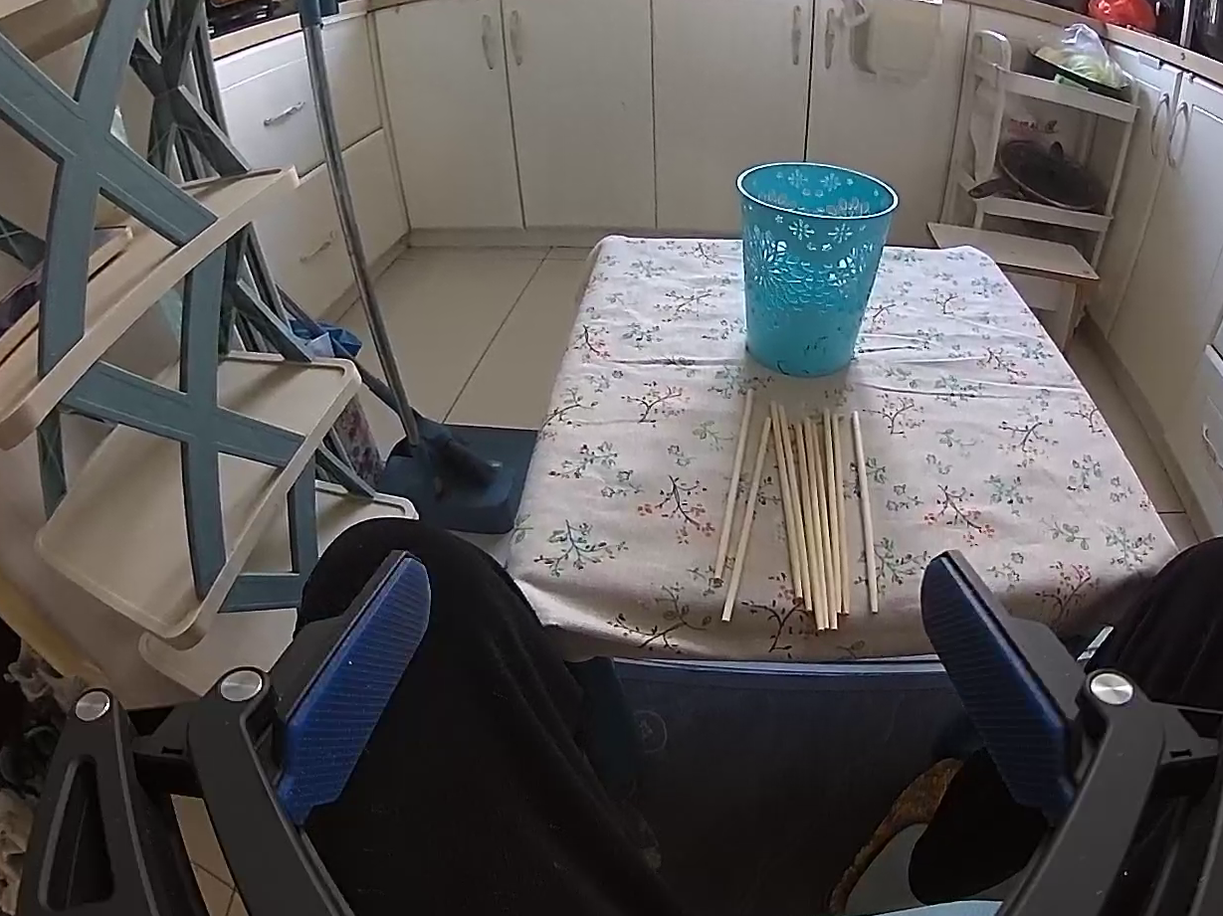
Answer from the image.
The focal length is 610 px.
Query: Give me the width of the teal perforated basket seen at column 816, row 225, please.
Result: 110 mm
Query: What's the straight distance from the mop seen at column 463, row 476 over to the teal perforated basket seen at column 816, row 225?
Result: roughly 700 mm
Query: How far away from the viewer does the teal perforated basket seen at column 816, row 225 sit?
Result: I'd say 437 mm.
